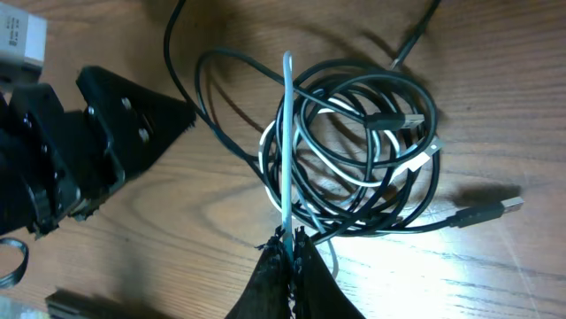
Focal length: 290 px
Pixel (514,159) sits 18.4 cm from the camera.
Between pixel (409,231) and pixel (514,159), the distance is 8.2 cm.
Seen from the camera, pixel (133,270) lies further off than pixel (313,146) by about 16.4 cm.
